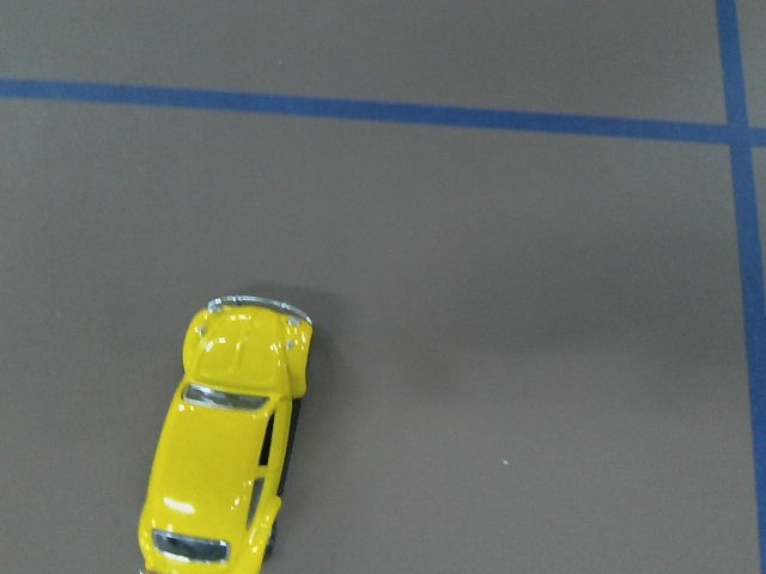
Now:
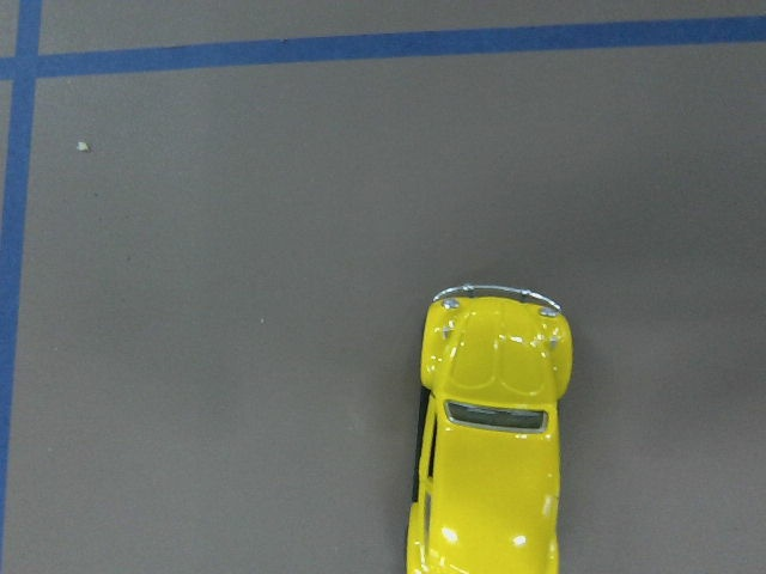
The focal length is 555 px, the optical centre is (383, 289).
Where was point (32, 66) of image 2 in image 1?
out of view
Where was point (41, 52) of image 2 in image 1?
out of view
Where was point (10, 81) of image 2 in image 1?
out of view
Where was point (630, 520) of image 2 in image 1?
[354, 498]
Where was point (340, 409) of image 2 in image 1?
[113, 395]
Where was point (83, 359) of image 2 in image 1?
out of view
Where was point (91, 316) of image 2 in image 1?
out of view
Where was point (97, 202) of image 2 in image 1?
out of view
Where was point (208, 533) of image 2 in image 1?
out of view
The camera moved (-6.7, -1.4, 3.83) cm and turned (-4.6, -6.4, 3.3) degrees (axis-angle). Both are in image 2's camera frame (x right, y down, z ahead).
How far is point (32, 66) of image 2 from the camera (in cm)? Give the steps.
Match in image 1: out of view, so can't triangulate
Depth by eye ≈ 23.0 cm
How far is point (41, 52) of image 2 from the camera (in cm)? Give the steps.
Match in image 1: out of view, so can't triangulate
Depth by eye ≈ 23.0 cm
